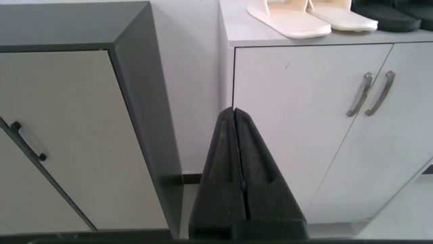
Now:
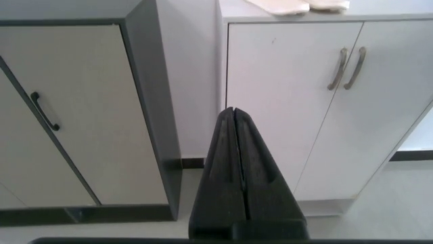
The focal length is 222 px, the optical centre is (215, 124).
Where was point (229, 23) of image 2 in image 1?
[236, 47]
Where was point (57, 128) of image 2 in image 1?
[44, 158]
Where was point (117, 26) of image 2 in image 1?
[105, 51]
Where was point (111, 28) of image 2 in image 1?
[98, 54]
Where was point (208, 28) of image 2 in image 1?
[211, 41]
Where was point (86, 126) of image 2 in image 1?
[76, 155]
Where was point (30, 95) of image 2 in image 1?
[10, 125]
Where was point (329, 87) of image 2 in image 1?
[349, 114]
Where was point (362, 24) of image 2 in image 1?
[391, 46]
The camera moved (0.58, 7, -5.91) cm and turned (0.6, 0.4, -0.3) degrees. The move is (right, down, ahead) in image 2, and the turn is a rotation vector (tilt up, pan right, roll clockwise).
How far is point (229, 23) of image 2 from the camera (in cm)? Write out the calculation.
Same point in image 1: (236, 47)
Lens distortion: small
Corrected for the turn = (236, 47) rotated by (-0.6, -0.4, 0.3) degrees = (235, 50)
Parallax in y = 50 − 23 = 27 px
Pixels from centre = 50 − 124 = -74 px
Depth = (focal length × move down − pixels from centre × move ahead) ÷ parallax = (222 × 7 − (-74) × (-5.91)) ÷ 27 = (1554 − 437.34) ÷ 27 = 1116.66 ÷ 27 = 41.4 cm
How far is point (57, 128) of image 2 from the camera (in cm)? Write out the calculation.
Same point in image 1: (44, 158)
Lens distortion: small
Corrected for the turn = (44, 158) rotated by (-0.6, -0.4, 0.3) degrees = (41, 160)
Parallax in y = 160 − 128 = 32 px
Pixels from centre = 160 − 124 = 36 px
Depth = (focal length × move down − pixels from centre × move ahead) ÷ parallax = (222 × 7 − 36 × (-5.91)) ÷ 32 = (1554 − (-212.76)) ÷ 32 = 1766.76 ÷ 32 = 55.2 cm
